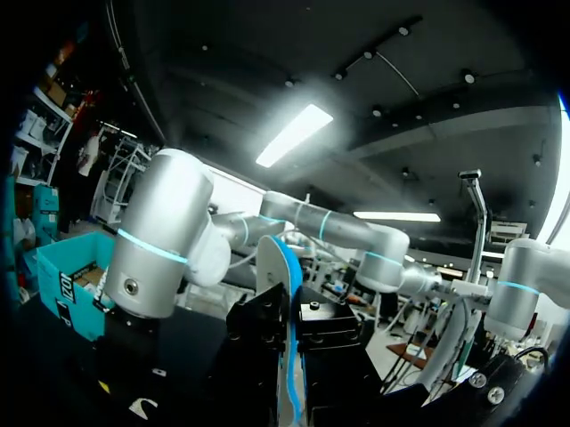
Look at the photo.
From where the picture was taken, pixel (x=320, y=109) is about one hundred fifty-seven centimetres away.
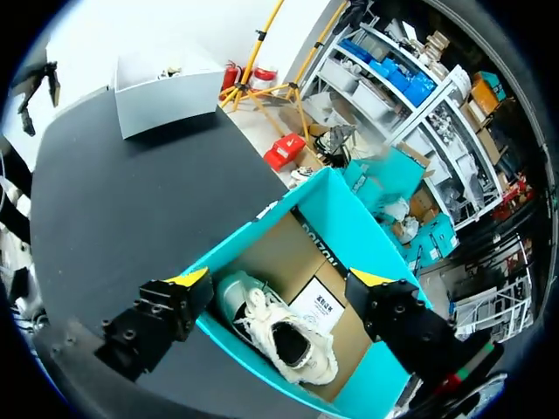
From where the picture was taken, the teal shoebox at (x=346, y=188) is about twenty-nine centimetres away.
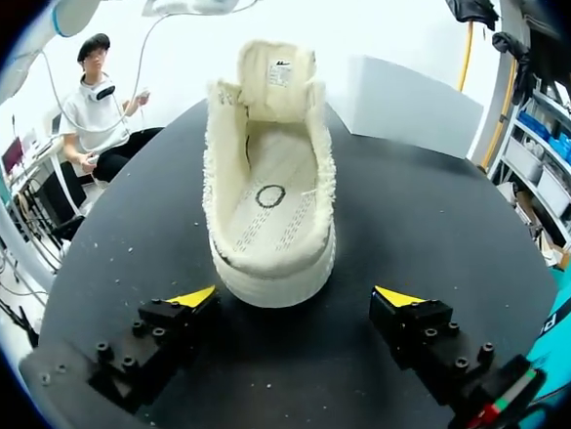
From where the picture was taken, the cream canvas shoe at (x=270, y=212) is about fifteen centimetres away.
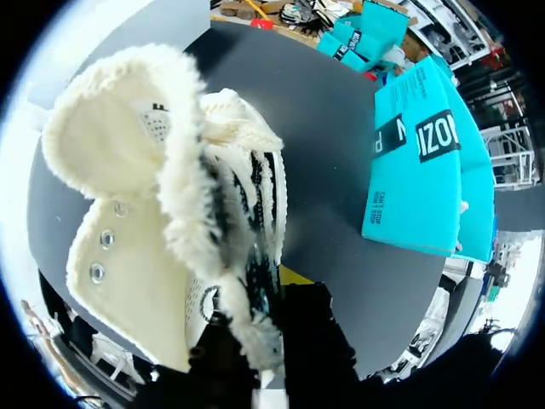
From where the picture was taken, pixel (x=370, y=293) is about twenty-five centimetres away.
